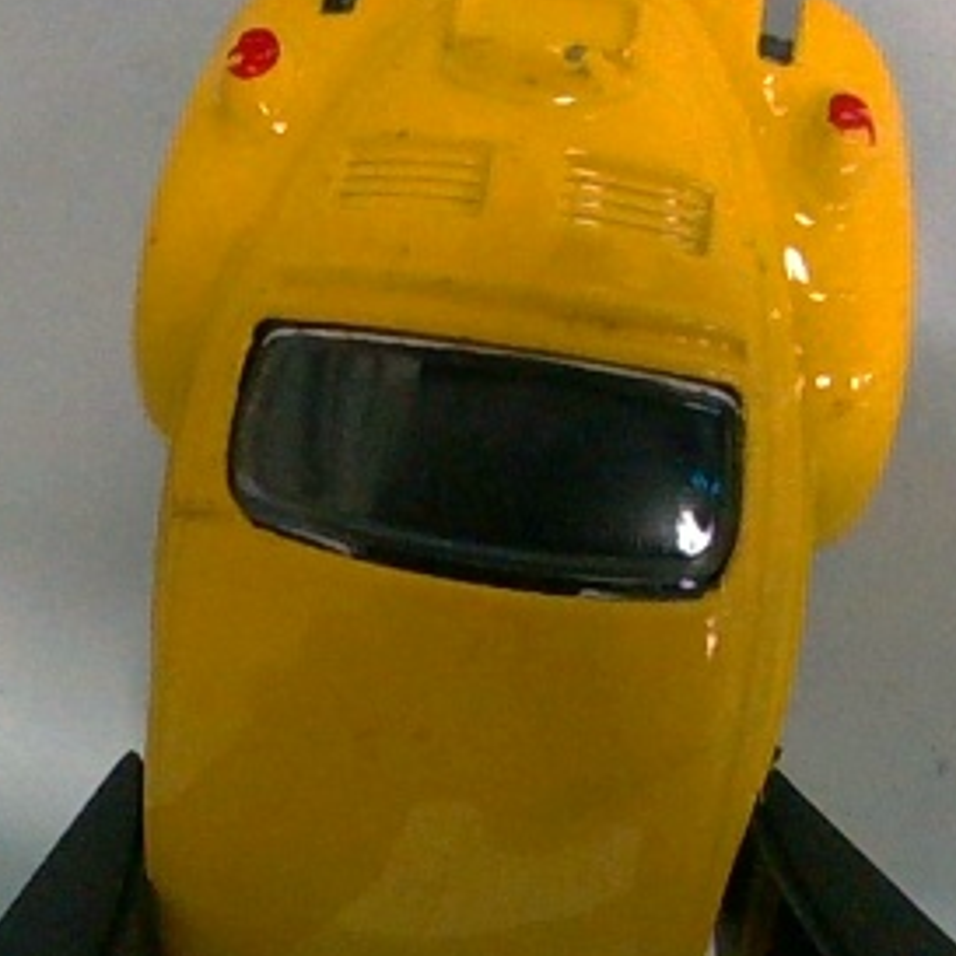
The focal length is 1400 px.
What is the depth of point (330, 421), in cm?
7.3
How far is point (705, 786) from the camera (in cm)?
7.4
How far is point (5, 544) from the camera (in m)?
0.15
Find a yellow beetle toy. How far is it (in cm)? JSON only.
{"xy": [481, 765], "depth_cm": 7.5}
